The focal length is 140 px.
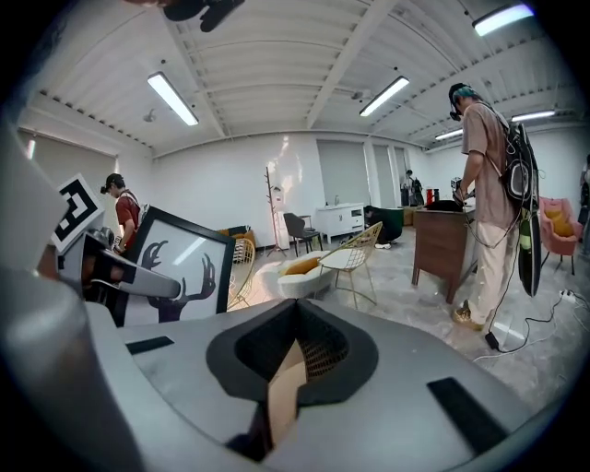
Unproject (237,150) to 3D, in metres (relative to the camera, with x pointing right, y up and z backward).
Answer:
(-1.397, 1.839, -2.865)

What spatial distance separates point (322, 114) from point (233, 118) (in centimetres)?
192.9

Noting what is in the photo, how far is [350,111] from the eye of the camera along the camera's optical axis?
2.48 m

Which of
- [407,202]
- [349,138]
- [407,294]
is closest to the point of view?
[407,294]

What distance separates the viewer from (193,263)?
0.18 m

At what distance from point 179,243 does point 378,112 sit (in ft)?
13.57

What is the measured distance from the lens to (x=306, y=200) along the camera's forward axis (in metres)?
3.26

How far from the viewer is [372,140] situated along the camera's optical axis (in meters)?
3.45

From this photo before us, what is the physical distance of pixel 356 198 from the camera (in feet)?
11.73

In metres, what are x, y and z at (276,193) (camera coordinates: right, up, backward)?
(-0.466, 0.801, -2.991)

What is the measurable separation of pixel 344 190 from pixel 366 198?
2.454 feet

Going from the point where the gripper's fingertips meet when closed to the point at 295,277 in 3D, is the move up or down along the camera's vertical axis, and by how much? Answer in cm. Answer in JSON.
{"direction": "down", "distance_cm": 34.6}

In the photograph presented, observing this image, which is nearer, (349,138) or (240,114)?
(240,114)

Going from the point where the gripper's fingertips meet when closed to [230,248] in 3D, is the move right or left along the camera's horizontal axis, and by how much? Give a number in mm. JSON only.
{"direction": "left", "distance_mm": 109}

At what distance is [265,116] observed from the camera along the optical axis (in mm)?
2469

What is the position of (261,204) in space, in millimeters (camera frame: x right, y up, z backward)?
(-824, 584, -3119)

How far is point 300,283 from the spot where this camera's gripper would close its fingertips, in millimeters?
1048

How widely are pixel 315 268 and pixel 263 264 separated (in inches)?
55.33

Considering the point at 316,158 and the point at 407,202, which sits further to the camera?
the point at 407,202

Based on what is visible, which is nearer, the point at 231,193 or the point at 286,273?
the point at 286,273

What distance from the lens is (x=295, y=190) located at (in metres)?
3.20

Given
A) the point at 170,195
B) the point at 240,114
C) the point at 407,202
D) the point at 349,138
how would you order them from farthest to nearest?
the point at 407,202
the point at 349,138
the point at 170,195
the point at 240,114

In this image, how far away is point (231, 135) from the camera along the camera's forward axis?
8.580ft

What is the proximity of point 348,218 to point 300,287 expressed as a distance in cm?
233.8

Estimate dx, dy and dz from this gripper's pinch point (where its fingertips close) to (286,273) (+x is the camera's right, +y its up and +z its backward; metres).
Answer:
(-0.100, -0.368, -1.204)

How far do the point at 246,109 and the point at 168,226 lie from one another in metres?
3.12

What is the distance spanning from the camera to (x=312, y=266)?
1.33 meters
